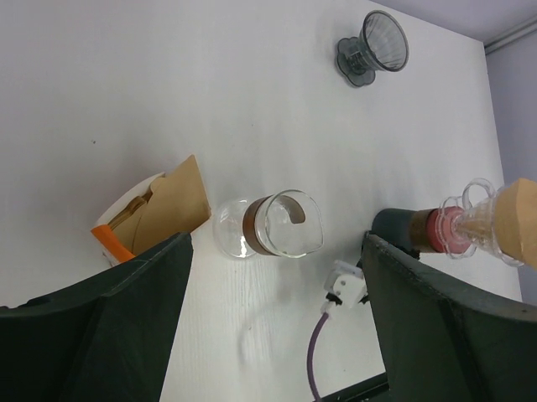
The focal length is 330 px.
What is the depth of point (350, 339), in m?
0.53
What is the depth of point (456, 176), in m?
0.72
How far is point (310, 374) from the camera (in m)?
0.47
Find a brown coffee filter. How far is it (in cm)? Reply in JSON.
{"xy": [515, 211], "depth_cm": 36.4}
